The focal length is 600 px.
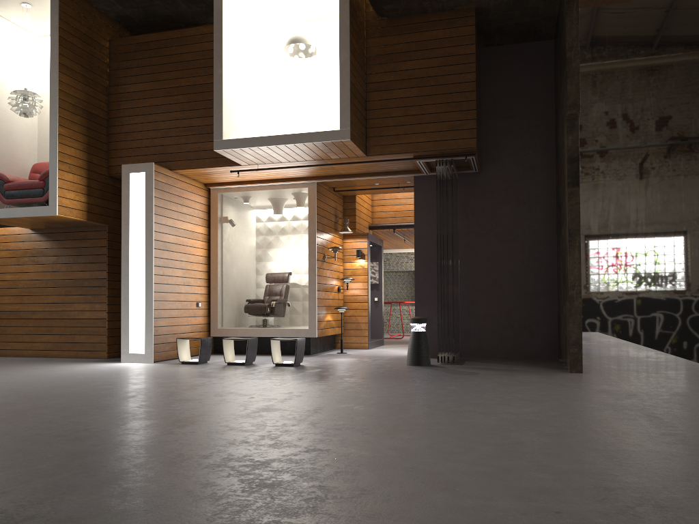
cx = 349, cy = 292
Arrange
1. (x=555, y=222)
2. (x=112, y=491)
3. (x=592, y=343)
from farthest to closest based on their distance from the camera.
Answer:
1. (x=592, y=343)
2. (x=555, y=222)
3. (x=112, y=491)

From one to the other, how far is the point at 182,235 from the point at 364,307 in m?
3.81

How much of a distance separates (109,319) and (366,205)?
5719 millimetres

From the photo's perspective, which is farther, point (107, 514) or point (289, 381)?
point (289, 381)

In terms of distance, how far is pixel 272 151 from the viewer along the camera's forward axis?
8632mm

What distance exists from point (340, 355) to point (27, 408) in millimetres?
6059

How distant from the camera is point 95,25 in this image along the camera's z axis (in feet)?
32.2

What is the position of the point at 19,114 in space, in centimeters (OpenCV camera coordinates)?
(-513, -276, 940)

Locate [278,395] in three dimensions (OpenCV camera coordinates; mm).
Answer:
(-680, 984, 5764)

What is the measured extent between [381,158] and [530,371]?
3773mm

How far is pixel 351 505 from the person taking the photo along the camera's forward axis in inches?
101

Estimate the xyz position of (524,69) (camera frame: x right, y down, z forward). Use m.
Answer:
(2.81, -3.59, 9.72)

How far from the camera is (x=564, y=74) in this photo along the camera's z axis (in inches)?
305

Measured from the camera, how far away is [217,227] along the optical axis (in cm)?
1092

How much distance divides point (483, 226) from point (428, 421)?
6.02 metres

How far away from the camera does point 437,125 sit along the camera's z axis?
866 cm

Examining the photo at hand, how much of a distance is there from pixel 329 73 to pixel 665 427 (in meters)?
7.75

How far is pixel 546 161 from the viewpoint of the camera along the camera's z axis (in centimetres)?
960

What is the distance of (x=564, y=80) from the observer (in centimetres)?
786

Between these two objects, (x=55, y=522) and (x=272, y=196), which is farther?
(x=272, y=196)

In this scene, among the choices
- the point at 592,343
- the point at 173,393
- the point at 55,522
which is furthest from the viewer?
the point at 592,343

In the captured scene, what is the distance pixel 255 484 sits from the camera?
2.87 m
